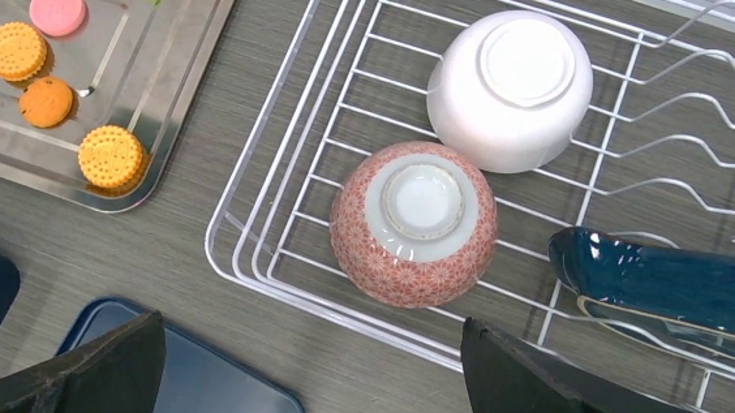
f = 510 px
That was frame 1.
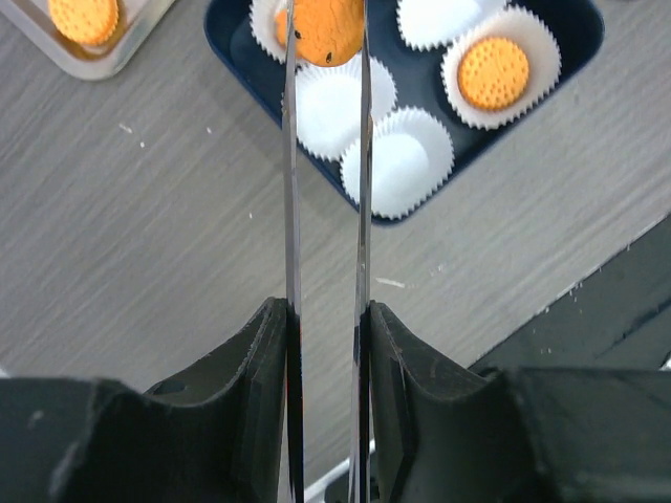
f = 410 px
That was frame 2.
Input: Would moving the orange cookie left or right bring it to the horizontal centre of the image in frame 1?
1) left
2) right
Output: 2)
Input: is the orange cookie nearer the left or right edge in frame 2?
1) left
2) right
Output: 2)
